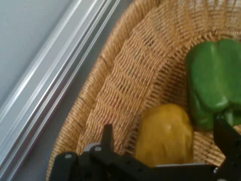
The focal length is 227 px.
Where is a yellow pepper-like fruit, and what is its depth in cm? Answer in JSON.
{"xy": [165, 136], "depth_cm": 20.2}
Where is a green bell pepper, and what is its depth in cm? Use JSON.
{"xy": [214, 82], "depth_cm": 20.6}
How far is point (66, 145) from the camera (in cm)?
21.6
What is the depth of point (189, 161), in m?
0.194
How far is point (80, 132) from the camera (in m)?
0.230
